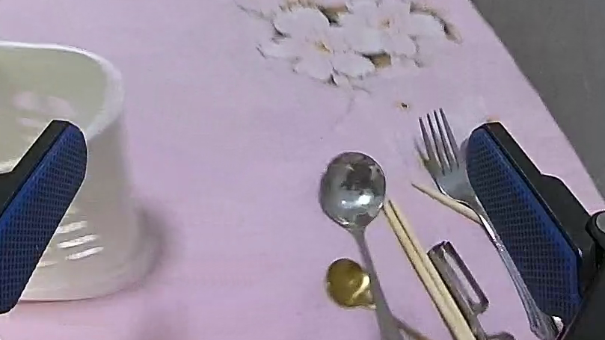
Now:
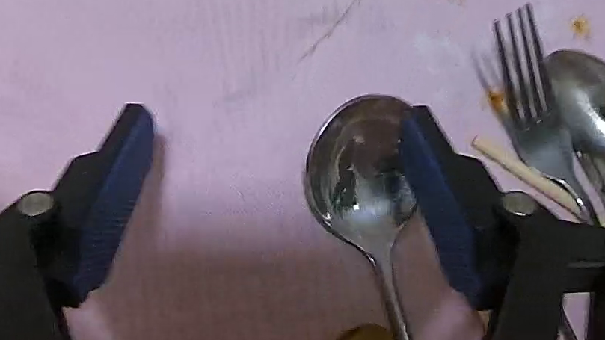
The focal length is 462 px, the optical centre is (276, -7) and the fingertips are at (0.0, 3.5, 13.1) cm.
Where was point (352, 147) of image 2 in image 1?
[341, 175]
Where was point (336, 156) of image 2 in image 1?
[338, 179]
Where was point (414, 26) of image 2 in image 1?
[381, 125]
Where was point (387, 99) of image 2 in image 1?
[362, 155]
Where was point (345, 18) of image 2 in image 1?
[341, 122]
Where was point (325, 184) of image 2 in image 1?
[331, 194]
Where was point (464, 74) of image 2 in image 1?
[408, 149]
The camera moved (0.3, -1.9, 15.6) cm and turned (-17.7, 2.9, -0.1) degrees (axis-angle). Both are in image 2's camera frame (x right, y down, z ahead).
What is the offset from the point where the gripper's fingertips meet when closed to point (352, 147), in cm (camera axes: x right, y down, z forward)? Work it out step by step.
In image 1: (341, 175)
Lens distortion: too large to triangulate
Depth by eye ≈ 12.8 cm
Right of the camera ≈ 2.2 cm
Down from the camera ≈ 4.5 cm
Offset = (right, down, depth) - fingertips = (2.2, 4.5, 12.8) - (0.0, 3.5, 13.1) = (2.2, 1.0, -0.3) cm
If I closed now, would that point be between the fingertips? maybe
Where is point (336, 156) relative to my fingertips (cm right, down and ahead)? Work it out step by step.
In image 1: (338, 179)
Lens distortion: too large to triangulate
Depth by eye ≈ 12.6 cm
Right of the camera ≈ 1.7 cm
Down from the camera ≈ 4.7 cm
Offset = (right, down, depth) - fingertips = (1.7, 4.7, 12.6) - (0.0, 3.5, 13.1) = (1.7, 1.2, -0.5) cm
If I closed now, would that point be between the fingertips? maybe
